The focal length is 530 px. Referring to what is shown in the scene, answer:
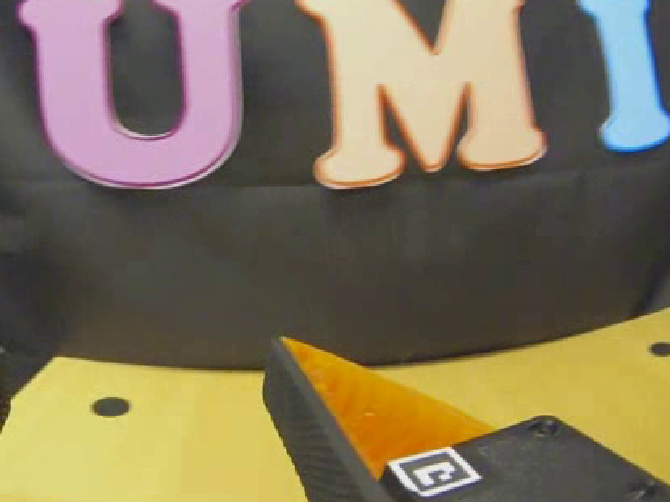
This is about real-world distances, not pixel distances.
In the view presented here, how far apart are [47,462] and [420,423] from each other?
54.6 centimetres

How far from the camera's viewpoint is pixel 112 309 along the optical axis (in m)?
0.71

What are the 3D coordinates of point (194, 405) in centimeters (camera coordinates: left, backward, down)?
(16.7, -65.6, 24.1)

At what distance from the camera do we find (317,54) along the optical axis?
614 mm

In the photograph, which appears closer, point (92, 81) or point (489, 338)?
point (92, 81)

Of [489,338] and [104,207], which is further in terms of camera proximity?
[489,338]

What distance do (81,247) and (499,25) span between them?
0.69m

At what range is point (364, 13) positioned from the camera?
0.60m

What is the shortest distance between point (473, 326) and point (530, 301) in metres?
0.11

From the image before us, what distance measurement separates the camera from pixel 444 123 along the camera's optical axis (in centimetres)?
67.7

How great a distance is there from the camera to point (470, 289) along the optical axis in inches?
30.83

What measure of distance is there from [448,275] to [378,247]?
0.13m

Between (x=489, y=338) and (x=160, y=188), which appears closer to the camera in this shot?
(x=160, y=188)

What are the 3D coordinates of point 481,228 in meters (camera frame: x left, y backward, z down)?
(-0.218, -0.744, -0.026)

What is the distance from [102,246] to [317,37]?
0.43m

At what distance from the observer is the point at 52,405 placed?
597 millimetres

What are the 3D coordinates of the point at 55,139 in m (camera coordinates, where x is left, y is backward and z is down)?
(0.367, -0.594, -0.162)

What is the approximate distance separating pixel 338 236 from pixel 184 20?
0.38 m

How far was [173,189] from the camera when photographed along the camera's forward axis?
2.126ft

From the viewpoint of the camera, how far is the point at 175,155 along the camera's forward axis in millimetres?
627

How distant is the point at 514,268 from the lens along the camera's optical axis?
0.78 meters
